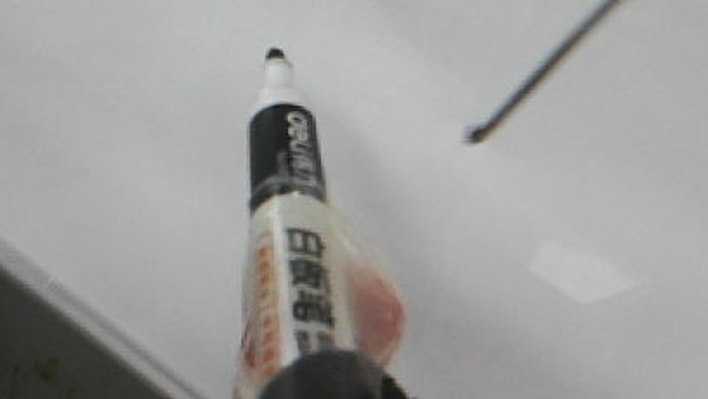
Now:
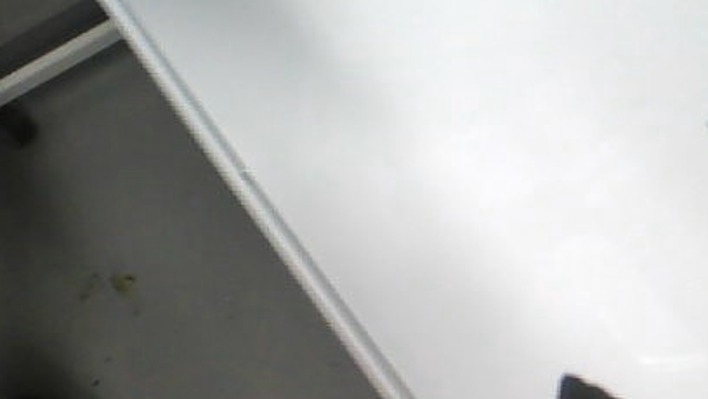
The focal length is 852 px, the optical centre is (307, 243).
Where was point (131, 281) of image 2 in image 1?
[55, 365]
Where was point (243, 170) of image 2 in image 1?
[49, 284]
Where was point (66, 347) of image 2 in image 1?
out of view
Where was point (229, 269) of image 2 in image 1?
hidden
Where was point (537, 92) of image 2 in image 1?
hidden
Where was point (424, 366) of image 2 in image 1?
out of view
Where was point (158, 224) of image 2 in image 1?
hidden
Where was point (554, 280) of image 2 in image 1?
hidden
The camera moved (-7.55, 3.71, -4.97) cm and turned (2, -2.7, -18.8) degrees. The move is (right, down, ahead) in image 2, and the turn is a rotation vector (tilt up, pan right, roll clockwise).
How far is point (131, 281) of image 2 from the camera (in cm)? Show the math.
In image 1: (55, 365)
Lens distortion: small
Corrected for the turn = (55, 365) rotated by (-2, 2.7, 18.8) degrees = (66, 312)
Shift in x = 66 - 131 = -65 px
Pixels from centre = 66 - 307 = -241 px
Depth = (focal length * move right - pixels from centre * move ahead) / shift = (852 * (-7.55) - (-241) * (-4.97)) / (-65) = (-6432.6 - 1197.77) / (-65) = -7630.37 / (-65) = 117.4 cm
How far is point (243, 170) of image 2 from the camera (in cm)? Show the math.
In image 1: (49, 284)
Lens distortion: small
Corrected for the turn = (49, 284) rotated by (-2, 2.7, 18.8) degrees = (87, 235)
Shift in x = 87 - 243 = -156 px
Pixels from centre = 87 - 307 = -220 px
Depth = (focal length * move right - pixels from centre * move ahead) / shift = (852 * (-7.55) - (-220) * (-4.97)) / (-156) = (-6432.6 - 1093.4) / (-156) = -7526 / (-156) = 48.2 cm
